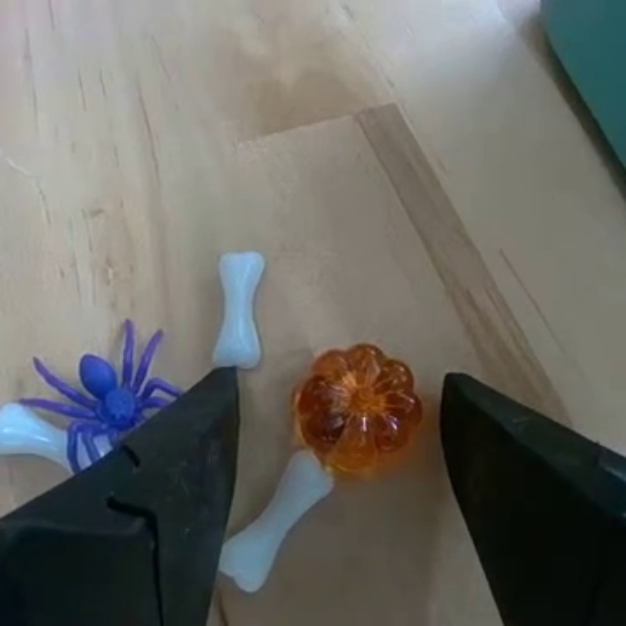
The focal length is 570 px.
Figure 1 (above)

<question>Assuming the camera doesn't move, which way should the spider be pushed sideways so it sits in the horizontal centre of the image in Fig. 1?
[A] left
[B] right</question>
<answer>B</answer>
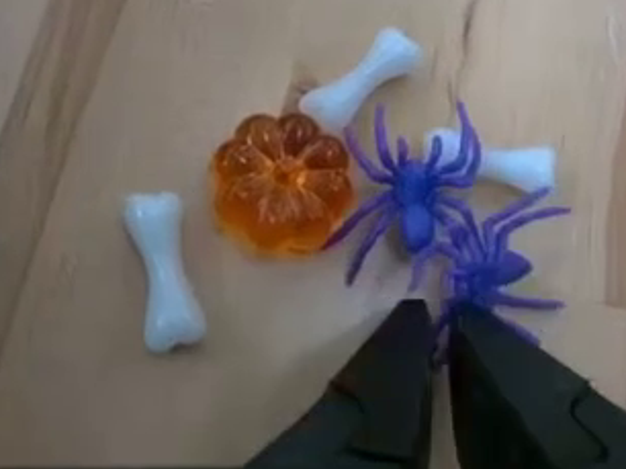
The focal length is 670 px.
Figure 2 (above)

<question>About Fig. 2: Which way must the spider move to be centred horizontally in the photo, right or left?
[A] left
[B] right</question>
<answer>A</answer>
